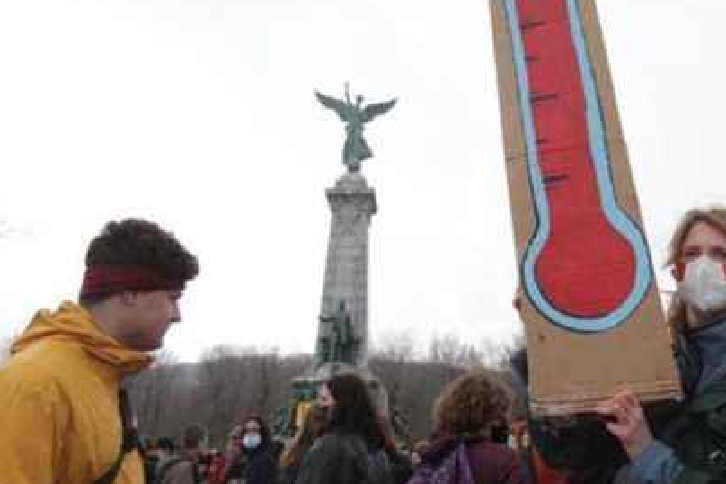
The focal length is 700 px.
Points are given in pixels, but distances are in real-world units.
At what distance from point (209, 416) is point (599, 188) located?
64.2 metres

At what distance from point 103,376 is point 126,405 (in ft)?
0.77

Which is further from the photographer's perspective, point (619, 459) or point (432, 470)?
point (432, 470)

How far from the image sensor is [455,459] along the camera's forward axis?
3.49 m

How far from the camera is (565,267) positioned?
2393 mm

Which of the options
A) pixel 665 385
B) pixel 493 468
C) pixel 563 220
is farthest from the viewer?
pixel 493 468

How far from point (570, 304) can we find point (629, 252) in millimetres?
277

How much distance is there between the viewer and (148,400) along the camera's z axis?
64931mm

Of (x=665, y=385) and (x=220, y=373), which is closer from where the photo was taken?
(x=665, y=385)

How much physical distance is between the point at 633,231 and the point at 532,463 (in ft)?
5.75

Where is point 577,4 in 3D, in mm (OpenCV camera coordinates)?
(867, -955, 2711)

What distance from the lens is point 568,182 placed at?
2.49m

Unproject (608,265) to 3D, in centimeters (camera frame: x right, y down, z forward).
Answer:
(84, 8, 235)

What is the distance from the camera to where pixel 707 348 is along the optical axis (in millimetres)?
2152

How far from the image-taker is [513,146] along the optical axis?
261 centimetres

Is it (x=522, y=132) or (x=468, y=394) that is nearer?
(x=522, y=132)

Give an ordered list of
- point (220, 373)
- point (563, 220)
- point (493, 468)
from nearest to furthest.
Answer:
1. point (563, 220)
2. point (493, 468)
3. point (220, 373)

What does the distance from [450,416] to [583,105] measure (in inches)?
72.6

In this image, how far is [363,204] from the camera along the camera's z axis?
27057 millimetres

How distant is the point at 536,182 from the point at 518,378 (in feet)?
2.41

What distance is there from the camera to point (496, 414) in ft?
12.2

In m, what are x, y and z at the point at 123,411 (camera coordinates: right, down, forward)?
(-0.72, 0.51, 2.23)

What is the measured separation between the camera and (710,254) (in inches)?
87.6
